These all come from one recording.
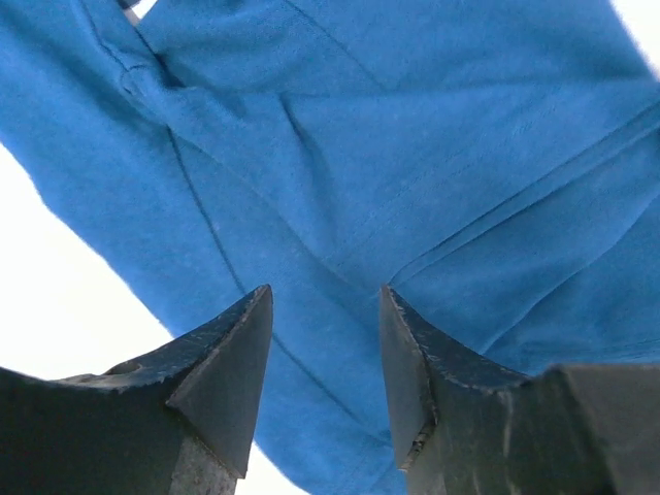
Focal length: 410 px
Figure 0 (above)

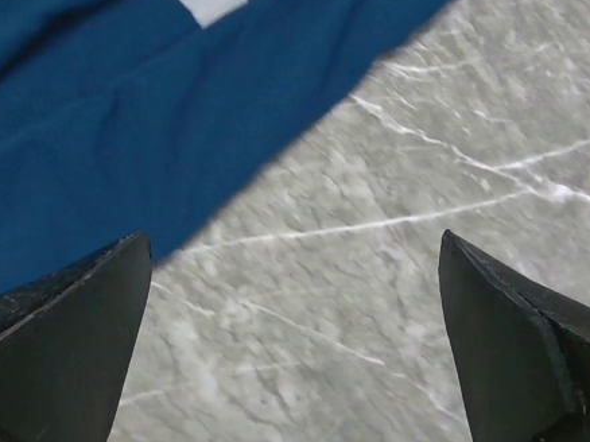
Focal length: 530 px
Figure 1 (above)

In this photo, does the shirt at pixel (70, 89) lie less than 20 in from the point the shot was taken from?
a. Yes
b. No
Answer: a
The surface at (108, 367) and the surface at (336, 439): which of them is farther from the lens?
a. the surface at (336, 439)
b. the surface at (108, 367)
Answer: a
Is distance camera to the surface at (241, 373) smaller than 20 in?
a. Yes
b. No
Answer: a
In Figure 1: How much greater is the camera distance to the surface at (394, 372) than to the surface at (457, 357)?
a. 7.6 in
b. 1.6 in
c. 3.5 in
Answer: a
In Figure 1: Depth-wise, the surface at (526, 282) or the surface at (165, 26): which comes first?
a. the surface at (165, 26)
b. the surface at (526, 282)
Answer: b
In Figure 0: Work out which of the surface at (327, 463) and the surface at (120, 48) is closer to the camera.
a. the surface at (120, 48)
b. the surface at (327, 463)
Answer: a
